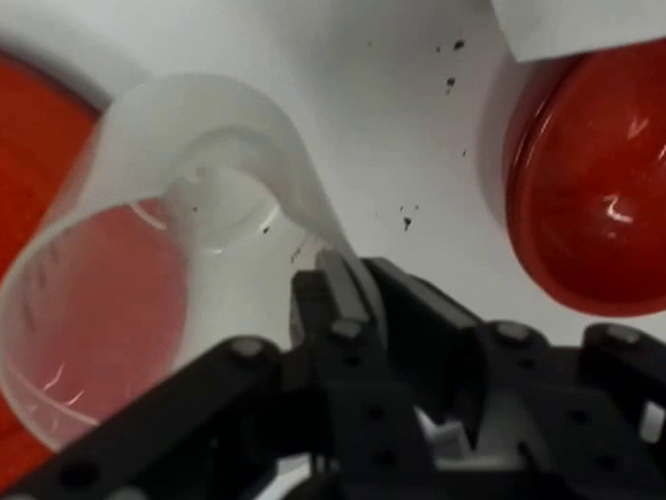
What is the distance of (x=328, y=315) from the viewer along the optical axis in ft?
0.476

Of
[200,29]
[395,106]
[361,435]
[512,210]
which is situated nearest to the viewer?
[361,435]

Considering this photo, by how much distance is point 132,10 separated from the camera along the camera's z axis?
281 millimetres

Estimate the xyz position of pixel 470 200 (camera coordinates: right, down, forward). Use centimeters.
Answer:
(7.2, -2.7, 38.4)

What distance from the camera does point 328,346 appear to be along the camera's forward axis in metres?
0.126

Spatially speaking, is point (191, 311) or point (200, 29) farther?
point (200, 29)

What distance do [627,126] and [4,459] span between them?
357mm

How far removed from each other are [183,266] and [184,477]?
14.0 cm

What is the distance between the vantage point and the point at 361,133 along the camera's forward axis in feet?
1.129

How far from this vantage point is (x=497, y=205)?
392mm

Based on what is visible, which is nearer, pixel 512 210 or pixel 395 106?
pixel 512 210

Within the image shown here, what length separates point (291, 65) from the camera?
31.5 cm

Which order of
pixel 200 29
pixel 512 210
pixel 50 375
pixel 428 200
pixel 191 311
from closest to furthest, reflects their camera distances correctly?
pixel 50 375 → pixel 191 311 → pixel 200 29 → pixel 512 210 → pixel 428 200

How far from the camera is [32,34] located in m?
0.272

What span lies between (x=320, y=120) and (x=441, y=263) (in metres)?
0.116

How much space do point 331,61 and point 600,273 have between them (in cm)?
16.9

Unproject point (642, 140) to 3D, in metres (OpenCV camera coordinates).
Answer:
(0.152, -0.055, 0.372)

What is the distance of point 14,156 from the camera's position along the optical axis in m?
0.276

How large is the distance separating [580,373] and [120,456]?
0.077 meters

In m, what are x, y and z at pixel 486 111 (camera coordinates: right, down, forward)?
(0.075, -0.069, 0.360)

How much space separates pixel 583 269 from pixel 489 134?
0.261 ft

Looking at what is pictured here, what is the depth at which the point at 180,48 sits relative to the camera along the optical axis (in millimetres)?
296

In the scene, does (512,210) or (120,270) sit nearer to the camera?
(120,270)
